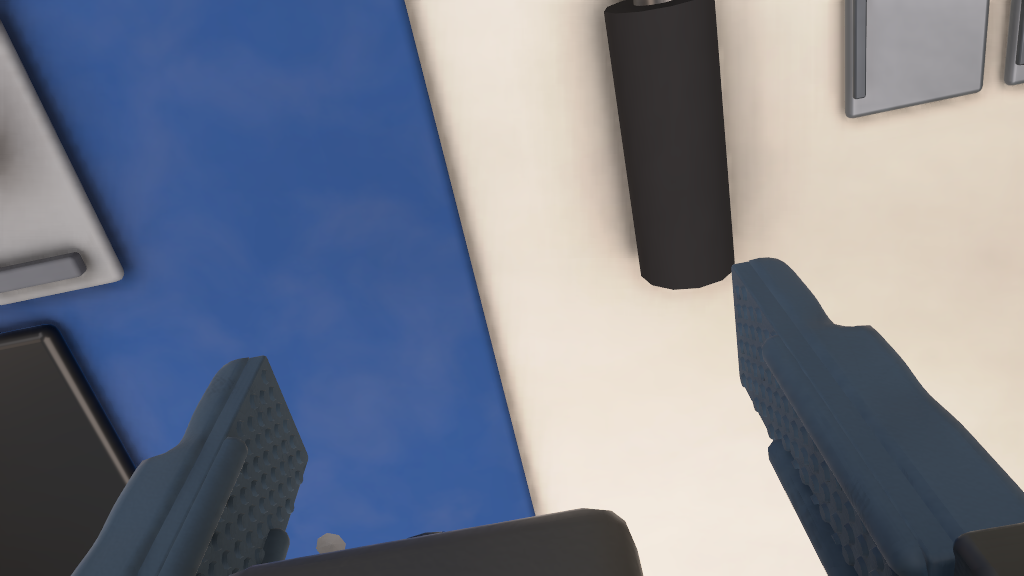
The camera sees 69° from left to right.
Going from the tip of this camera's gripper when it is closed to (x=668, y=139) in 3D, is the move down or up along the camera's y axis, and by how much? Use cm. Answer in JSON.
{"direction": "up", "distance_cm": 7.6}

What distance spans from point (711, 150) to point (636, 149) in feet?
0.100

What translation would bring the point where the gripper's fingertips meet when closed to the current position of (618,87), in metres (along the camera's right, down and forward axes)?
(0.045, -0.099, 0.152)

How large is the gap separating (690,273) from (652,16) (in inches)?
4.33

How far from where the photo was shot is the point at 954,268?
0.378 m

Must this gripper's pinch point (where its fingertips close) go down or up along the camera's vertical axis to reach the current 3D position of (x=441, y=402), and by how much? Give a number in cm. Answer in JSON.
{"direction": "down", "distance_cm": 4.3}

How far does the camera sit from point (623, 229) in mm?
362

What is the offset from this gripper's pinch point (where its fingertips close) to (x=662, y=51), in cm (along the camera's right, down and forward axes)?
(5.8, -10.7, 13.0)

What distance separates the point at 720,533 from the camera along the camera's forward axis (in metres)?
0.454

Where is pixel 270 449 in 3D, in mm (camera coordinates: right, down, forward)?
(-47, 32, 147)

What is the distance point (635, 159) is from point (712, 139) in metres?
0.032

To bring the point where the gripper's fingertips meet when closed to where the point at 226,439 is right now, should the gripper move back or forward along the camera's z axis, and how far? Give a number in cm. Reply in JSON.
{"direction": "back", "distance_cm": 2.8}

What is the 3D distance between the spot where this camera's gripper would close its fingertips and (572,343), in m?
0.235

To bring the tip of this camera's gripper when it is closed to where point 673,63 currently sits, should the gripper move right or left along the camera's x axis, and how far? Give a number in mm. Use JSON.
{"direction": "right", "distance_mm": 63}

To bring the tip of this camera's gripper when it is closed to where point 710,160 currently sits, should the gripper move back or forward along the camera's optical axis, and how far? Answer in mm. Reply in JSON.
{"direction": "forward", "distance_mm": 152}

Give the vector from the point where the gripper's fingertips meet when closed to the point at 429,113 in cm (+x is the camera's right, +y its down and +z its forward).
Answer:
(-3.5, -9.2, 16.8)

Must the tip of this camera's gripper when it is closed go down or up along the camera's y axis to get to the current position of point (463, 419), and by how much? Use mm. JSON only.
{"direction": "down", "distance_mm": 53}

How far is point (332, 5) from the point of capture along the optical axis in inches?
11.92

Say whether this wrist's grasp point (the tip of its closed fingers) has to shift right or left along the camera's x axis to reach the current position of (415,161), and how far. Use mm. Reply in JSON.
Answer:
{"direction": "left", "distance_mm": 42}

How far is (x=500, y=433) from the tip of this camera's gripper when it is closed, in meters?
0.253
